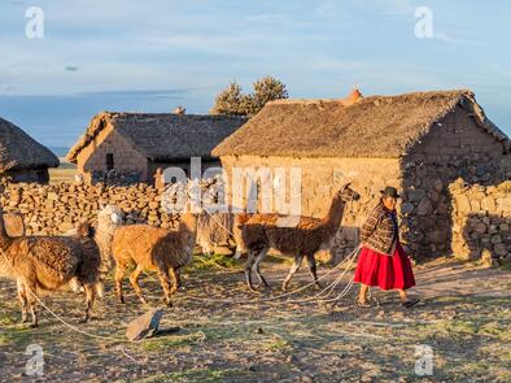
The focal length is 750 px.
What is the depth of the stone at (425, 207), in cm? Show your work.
Edges: (424, 197), (424, 215)
Real span: about 37.2 cm
Span in the image = 215 - 197 = 18 px
Distance from the camera = focal length * real span / span in the image = 750 * 37.2 / 18 = 1550.0 cm
